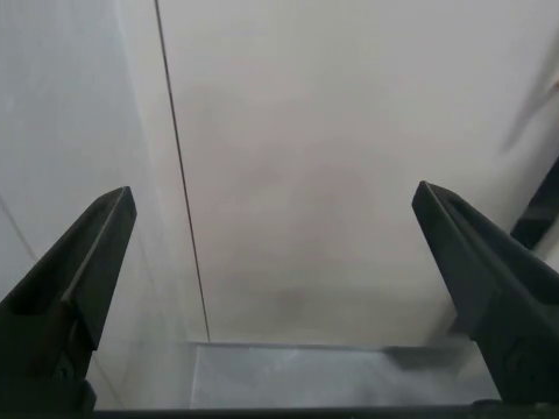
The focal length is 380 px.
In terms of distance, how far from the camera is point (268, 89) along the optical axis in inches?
18.12

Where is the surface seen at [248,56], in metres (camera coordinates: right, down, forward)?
(-0.037, -0.176, 0.435)

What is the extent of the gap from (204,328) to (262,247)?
293mm

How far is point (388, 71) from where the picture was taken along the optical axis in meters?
0.46

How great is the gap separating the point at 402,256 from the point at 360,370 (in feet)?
1.08

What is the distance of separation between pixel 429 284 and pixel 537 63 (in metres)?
0.42

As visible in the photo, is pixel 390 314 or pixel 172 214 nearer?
pixel 172 214

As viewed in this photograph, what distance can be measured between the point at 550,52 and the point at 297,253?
0.43 meters

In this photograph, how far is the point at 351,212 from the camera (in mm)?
600

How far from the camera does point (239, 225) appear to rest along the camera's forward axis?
60.7cm

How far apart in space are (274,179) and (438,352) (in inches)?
25.21

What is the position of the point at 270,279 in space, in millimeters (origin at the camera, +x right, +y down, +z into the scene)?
(-18, 132, 707)

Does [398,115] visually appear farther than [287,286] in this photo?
No

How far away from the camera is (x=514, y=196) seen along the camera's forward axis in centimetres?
59.3

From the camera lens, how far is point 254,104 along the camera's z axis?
0.47m

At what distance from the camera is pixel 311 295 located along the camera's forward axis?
2.452 ft

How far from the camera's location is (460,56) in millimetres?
452

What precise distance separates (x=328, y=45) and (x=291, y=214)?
10.03 inches

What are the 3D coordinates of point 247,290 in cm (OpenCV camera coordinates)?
(-6.3, 15.6, 72.3)

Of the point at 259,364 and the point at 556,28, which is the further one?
the point at 259,364

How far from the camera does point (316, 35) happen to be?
0.42 m
